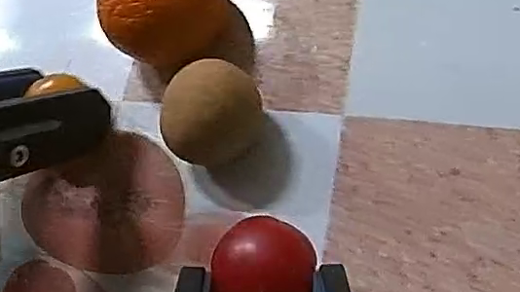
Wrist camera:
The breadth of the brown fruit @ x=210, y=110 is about 2.5 centimeters.
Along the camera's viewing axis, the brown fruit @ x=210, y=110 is 14.3 centimeters out.
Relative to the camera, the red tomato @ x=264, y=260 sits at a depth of 11.6 centimeters.
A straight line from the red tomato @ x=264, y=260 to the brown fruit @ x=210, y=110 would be 4.2 centimeters long.
